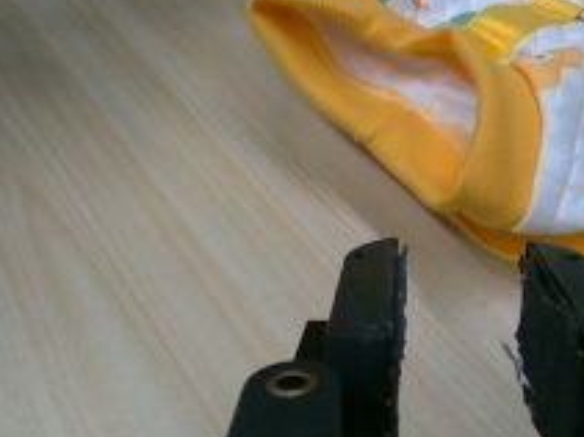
how far away is pixel (466, 250) from the camera in this shot
[A] 35.4 cm
[B] 19.2 cm
[C] 10.4 cm
[D] 5.6 cm
B
need distance pixel (466, 250) to pixel (513, 1)
[A] 58.6 cm
[B] 33.3 cm
[C] 19.0 cm
[D] 10.8 cm
D
depth from camera for pixel (339, 341)
[A] 7.4 cm
[B] 25.8 cm
[C] 13.8 cm
[D] 48.3 cm
A
depth of pixel (289, 230)
[A] 21.2 cm
[B] 11.1 cm
A
Could you estimate how far pixel (62, 244) is from the camera?
[A] 13.3 cm
[B] 23.0 cm
B
the depth at pixel (513, 1)?
[A] 42.4 cm
[B] 22.9 cm
B
distance from camera to pixel (178, 253)?
[A] 44.1 cm
[B] 31.0 cm
[C] 62.8 cm
[D] 21.7 cm
D
I want to know how far pixel (507, 6) is from the camera.
[A] 21.7 cm
[B] 43.2 cm
[C] 30.6 cm
A
